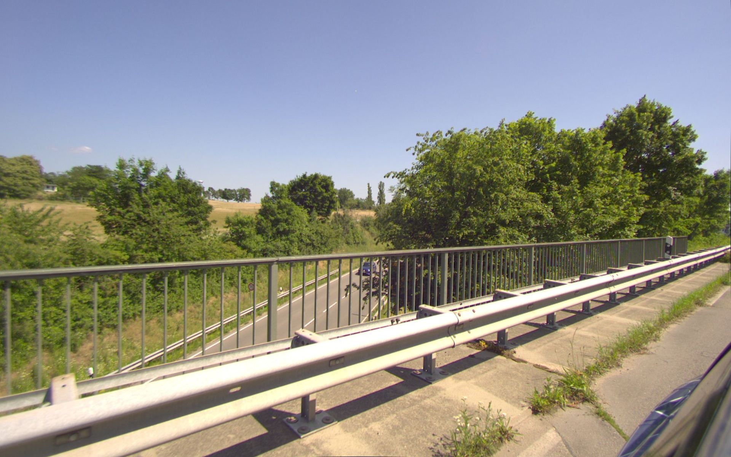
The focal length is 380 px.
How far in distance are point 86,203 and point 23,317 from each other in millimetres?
9927

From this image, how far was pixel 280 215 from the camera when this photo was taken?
46.6m

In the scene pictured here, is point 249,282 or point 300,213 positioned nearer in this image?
point 249,282

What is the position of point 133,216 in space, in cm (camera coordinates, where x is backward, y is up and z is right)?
(-2764, 52, -1662)

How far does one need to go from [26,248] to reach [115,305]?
747cm

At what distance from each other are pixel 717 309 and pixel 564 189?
8.75m

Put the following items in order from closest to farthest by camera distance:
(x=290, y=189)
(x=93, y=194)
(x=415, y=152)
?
1. (x=415, y=152)
2. (x=93, y=194)
3. (x=290, y=189)

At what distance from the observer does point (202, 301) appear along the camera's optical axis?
29.7 m

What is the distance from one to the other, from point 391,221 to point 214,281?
2503 cm

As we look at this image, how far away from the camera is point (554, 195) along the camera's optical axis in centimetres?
1316

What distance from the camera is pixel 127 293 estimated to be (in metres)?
25.0

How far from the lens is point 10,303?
15.8m

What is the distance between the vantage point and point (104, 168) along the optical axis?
26444 millimetres

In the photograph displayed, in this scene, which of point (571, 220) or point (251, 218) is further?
point (251, 218)

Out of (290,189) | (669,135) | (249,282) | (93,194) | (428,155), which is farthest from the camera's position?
(290,189)

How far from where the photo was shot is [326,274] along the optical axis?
4827 centimetres

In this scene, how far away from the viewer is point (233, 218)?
138 ft

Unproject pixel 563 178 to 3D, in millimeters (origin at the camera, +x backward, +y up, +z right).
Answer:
(-15428, 1783, 8266)

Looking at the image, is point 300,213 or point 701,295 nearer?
point 701,295

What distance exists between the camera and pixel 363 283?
50.7ft

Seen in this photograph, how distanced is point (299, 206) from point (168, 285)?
3141cm

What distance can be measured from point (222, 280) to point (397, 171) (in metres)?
24.0

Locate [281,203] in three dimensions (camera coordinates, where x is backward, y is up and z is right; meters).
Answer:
(-47.52, 2.52, -9.87)
